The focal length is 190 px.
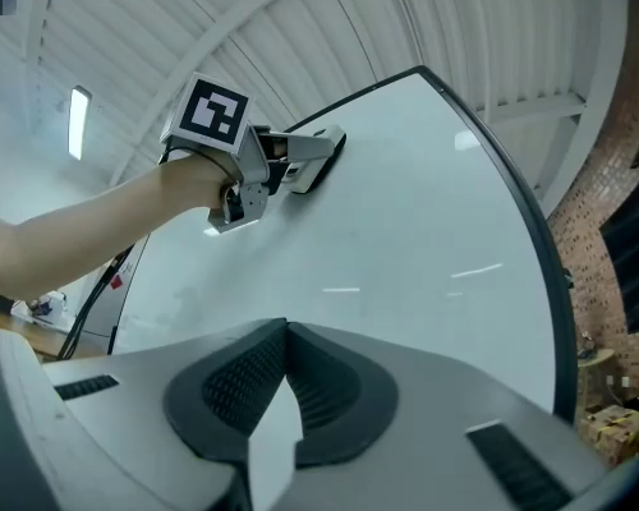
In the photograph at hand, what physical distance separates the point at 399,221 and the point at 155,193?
23.4 cm

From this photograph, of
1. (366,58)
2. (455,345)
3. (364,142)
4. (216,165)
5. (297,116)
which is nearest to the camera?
(455,345)

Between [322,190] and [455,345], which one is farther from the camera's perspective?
[322,190]

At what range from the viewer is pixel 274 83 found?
994 millimetres

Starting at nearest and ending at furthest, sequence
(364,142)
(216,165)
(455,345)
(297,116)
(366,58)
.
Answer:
(455,345)
(216,165)
(364,142)
(366,58)
(297,116)

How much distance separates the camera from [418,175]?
17.7 cm

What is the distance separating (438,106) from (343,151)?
140 millimetres

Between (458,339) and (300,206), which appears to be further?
(300,206)

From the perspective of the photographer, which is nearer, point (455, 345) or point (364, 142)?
point (455, 345)

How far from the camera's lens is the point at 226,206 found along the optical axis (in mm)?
189

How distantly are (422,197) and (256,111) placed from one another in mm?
1561

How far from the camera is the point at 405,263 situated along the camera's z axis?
0.519 feet

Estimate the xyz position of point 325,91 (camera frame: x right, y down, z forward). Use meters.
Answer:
(0.074, -1.126, 1.064)

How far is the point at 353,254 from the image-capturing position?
0.185m

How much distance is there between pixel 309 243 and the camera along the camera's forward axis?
0.706 ft

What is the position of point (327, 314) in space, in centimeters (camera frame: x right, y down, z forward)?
(0.8, 5.4, 17.5)

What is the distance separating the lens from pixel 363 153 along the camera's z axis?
0.223 m

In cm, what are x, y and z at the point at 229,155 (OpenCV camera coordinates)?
(-8.6, -9.6, 15.7)

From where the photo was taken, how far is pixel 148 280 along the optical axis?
46.8 centimetres

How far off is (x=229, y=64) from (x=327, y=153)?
4.587 feet

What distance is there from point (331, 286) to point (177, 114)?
20.5 centimetres

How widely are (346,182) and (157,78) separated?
5.331 ft

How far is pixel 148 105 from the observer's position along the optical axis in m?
0.844
